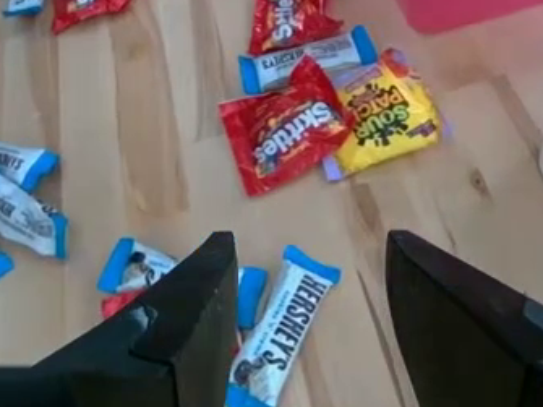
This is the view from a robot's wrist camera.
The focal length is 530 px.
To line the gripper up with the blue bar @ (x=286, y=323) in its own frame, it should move 0.4 centimeters to the left and 11.4 centimeters down.
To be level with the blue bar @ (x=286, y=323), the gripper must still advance 13.2 centimeters.
